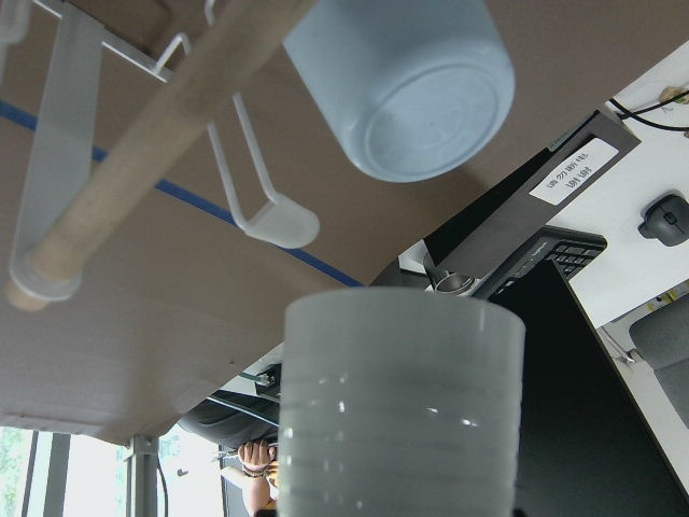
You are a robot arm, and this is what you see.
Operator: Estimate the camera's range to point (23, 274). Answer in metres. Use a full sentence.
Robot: From the viewpoint of this photo, point (23, 274) is 0.143 metres away.
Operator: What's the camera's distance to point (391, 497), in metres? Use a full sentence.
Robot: Relative to the camera, point (391, 497) sits at a depth of 0.107 metres.
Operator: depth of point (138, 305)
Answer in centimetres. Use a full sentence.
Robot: Seen from the camera, point (138, 305) lies at a depth of 44.2 centimetres.
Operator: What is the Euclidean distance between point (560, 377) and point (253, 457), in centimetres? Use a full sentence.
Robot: The distance separating point (560, 377) and point (253, 457) is roughly 122.5 centimetres.
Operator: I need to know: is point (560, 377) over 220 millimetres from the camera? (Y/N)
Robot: Y.
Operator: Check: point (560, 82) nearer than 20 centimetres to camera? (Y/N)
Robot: N.
